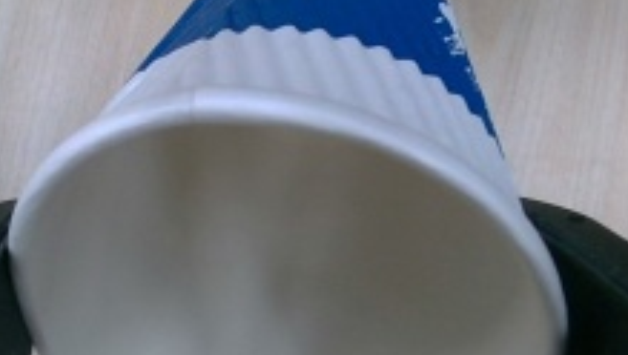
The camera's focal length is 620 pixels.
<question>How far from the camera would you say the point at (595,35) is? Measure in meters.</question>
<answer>0.233 meters</answer>
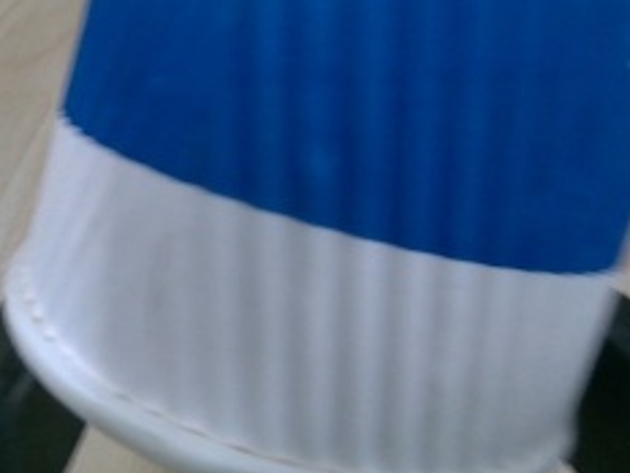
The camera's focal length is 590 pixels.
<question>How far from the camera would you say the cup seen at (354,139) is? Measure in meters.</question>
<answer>0.051 meters</answer>
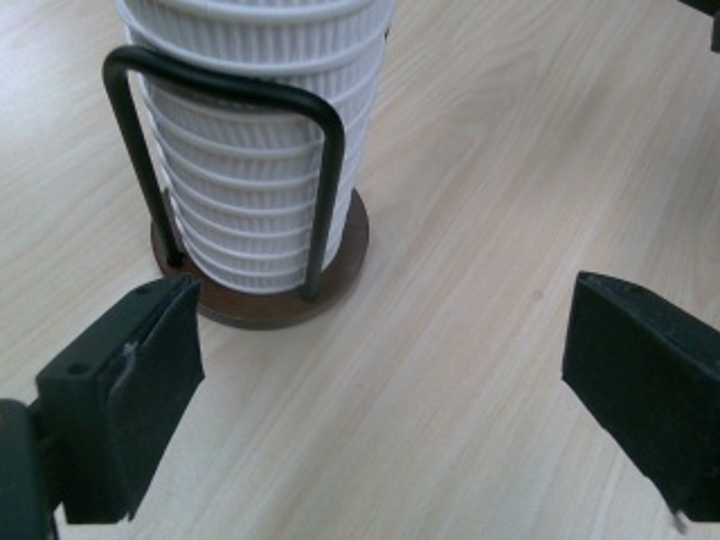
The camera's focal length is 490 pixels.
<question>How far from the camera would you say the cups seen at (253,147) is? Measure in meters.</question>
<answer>0.142 meters</answer>
